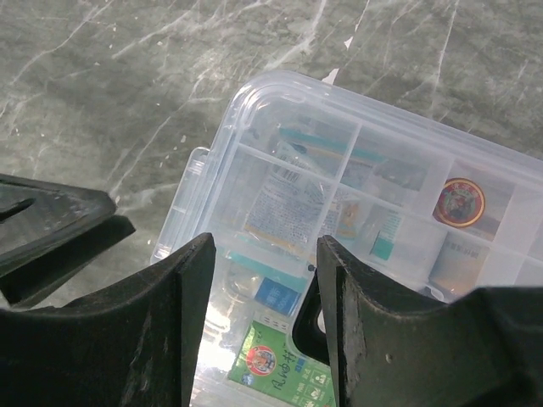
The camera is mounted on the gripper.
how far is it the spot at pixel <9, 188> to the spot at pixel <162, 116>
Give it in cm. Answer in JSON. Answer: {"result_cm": 16.4}
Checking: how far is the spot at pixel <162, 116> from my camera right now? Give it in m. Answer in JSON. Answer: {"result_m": 0.298}
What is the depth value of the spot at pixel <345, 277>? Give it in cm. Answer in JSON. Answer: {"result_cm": 9.5}
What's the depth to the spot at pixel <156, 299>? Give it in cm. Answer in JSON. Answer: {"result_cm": 7.9}
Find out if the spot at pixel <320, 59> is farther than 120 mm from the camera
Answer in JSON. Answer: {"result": true}
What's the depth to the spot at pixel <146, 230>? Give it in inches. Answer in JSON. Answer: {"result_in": 11.8}
